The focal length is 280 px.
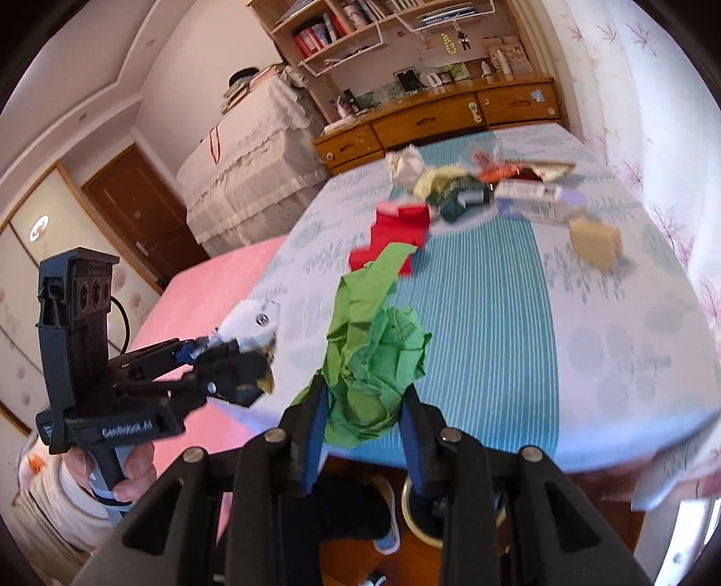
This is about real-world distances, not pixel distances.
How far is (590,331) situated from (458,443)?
187 millimetres

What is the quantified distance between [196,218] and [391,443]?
239.4 centimetres

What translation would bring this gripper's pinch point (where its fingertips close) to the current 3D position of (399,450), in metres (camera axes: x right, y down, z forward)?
(0.030, 0.080, 0.078)

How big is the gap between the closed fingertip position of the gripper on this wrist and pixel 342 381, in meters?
0.020

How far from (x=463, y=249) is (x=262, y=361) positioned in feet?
0.835

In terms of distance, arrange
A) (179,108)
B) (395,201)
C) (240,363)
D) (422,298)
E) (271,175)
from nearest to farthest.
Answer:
(240,363) < (422,298) < (395,201) < (271,175) < (179,108)

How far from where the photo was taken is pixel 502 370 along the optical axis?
196mm

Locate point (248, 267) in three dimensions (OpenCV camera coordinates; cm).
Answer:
(-41.7, -15.8, 95.3)

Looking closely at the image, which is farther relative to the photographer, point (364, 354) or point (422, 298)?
point (422, 298)

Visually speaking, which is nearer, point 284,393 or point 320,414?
point 320,414

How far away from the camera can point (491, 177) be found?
341mm

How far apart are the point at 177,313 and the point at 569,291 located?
143.3 cm

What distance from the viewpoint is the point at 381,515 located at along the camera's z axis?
1.957 ft

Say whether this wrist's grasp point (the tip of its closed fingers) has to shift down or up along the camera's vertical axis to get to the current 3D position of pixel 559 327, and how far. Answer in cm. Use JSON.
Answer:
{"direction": "up", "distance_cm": 2.2}

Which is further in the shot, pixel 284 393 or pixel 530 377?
pixel 284 393

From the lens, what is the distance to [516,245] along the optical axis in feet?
0.880

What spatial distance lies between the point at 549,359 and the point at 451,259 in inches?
6.45

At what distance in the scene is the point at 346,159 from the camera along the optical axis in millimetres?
1234

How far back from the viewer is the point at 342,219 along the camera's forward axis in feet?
1.679

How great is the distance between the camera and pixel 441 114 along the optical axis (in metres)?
0.892

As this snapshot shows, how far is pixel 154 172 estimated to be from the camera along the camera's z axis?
91.61 inches

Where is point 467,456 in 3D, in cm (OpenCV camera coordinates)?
(3.2, 4.4, 7.0)

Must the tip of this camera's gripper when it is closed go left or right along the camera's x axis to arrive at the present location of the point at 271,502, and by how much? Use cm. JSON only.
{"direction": "left", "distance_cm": 2.4}

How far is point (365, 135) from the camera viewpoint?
1098 mm

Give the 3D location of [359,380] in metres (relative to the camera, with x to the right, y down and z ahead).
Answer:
(-0.001, 0.028, 0.110)

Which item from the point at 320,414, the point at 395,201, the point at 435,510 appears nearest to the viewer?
the point at 320,414

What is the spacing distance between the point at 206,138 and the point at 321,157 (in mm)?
1082
